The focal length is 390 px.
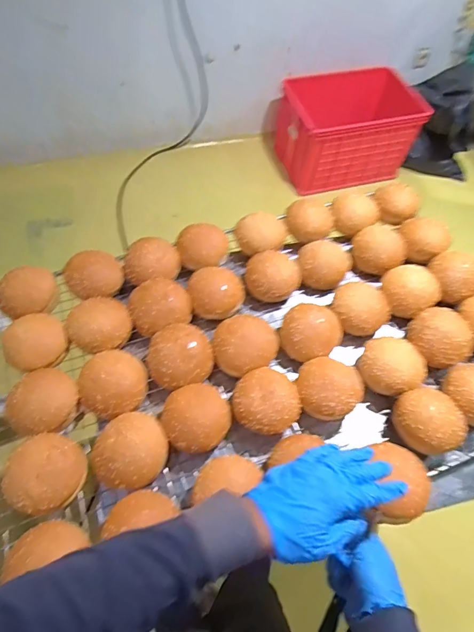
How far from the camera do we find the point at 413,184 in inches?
84.03

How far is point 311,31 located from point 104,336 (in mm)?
1999

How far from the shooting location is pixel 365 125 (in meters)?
1.820

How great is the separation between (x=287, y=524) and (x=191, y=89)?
199.0 centimetres

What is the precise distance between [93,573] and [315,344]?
0.430 m

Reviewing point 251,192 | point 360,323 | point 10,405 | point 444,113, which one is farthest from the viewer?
point 251,192

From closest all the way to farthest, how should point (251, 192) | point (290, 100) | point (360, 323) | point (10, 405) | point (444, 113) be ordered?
1. point (10, 405)
2. point (360, 323)
3. point (444, 113)
4. point (290, 100)
5. point (251, 192)

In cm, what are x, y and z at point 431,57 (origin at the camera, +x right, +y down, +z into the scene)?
(104.0, -137.9, 208.8)

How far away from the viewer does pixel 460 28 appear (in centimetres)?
200.1

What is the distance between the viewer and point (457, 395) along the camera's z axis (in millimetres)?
574

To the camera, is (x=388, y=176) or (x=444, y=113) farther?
(x=388, y=176)

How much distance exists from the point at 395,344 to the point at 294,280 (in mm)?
200

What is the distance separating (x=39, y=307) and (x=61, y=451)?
10.22 inches

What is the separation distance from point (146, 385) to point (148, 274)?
0.622 feet

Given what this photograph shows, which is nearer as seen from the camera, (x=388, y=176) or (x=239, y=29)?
(x=239, y=29)

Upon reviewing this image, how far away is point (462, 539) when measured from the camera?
4.104 ft

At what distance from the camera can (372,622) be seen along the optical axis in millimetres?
380

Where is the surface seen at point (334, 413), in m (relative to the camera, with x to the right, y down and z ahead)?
(0.142, 0.142, 0.565)

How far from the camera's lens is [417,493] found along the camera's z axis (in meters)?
0.480

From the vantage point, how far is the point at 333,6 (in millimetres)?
1859

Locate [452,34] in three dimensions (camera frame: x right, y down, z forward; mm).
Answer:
(1116, -1459, 2024)

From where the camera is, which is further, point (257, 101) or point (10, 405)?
point (257, 101)

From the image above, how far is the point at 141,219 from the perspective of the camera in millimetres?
1994
